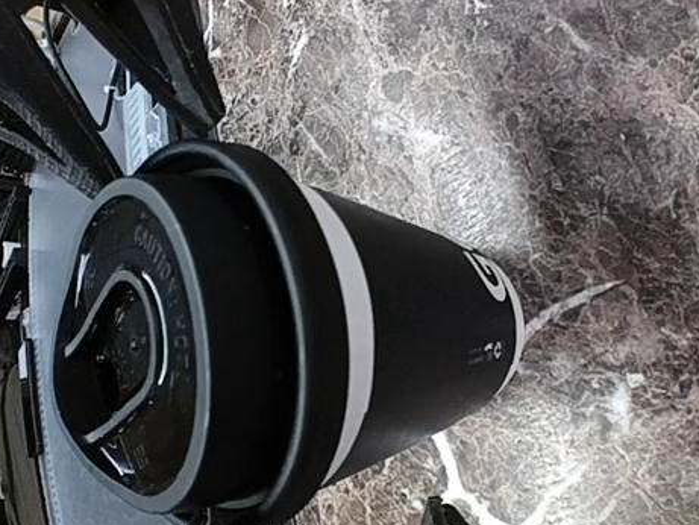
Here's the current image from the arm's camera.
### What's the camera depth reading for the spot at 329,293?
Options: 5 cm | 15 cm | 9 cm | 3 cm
9 cm

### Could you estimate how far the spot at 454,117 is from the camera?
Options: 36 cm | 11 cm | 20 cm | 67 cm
20 cm

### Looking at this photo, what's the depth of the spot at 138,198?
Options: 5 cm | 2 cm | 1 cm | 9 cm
9 cm

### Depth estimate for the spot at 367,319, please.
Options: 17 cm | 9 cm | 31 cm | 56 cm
9 cm

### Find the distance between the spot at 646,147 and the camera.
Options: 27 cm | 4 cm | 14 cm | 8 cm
14 cm

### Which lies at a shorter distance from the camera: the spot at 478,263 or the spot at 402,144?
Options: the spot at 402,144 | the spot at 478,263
the spot at 478,263

